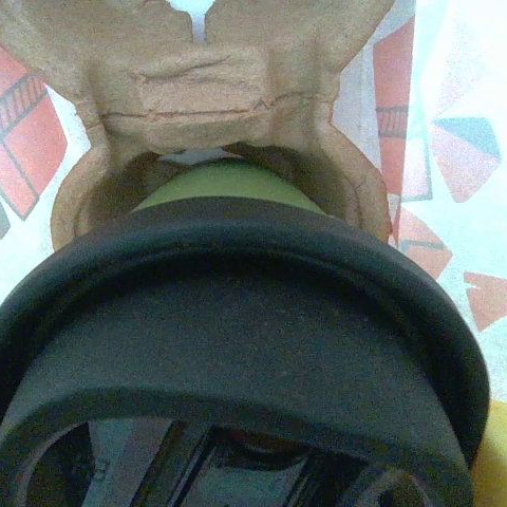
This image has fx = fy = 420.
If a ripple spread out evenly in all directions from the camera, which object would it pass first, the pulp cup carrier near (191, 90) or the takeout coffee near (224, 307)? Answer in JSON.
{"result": "the takeout coffee"}
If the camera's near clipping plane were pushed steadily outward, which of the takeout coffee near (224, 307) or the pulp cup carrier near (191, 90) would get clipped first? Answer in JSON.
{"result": "the takeout coffee"}
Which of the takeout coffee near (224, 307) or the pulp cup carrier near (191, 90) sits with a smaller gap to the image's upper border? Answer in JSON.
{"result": "the pulp cup carrier"}
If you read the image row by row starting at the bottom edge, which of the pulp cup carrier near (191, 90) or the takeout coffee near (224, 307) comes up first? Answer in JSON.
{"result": "the takeout coffee"}
